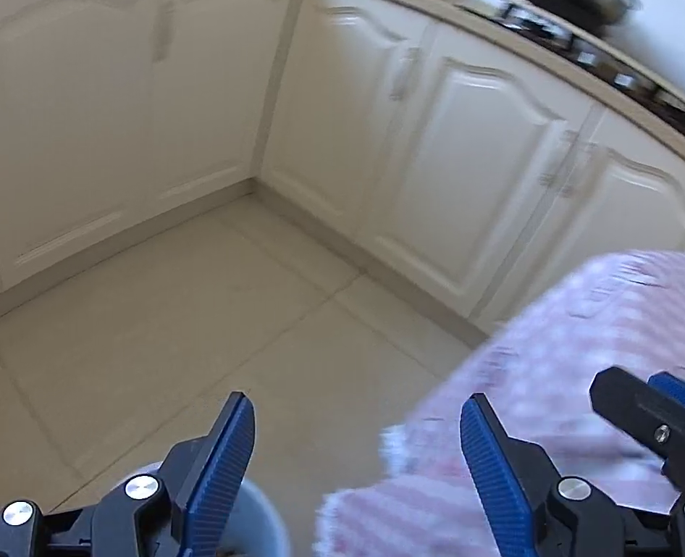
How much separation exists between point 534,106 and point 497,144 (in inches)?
4.95

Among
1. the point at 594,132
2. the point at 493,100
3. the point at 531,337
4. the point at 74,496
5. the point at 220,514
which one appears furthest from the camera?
the point at 493,100

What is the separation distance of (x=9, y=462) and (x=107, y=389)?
27.5 centimetres

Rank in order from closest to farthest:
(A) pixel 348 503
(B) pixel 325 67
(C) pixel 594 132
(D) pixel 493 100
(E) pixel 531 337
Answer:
(E) pixel 531 337
(A) pixel 348 503
(C) pixel 594 132
(D) pixel 493 100
(B) pixel 325 67

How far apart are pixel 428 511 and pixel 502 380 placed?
136mm

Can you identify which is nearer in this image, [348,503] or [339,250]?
[348,503]

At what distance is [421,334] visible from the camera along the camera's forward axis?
47.71 inches

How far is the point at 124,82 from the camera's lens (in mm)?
794

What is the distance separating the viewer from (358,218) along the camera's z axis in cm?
124.7

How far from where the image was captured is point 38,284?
90.1 cm

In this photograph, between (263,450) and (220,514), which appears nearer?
(220,514)

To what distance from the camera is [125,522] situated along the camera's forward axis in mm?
65

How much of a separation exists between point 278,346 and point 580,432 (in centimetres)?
89.5

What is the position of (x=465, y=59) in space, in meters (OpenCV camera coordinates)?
(0.266, -0.482, 0.876)

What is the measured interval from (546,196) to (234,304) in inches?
30.87

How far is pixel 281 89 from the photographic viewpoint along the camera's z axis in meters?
1.203

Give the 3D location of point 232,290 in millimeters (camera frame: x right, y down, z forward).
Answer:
(-285, 31, 1135)

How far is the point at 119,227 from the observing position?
3.428 ft

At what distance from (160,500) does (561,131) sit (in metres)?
0.963

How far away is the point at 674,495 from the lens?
0.475ft

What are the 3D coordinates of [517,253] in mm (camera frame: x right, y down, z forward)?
(415, -60, 1010)

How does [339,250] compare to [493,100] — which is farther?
[339,250]

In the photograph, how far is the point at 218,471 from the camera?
0.286ft
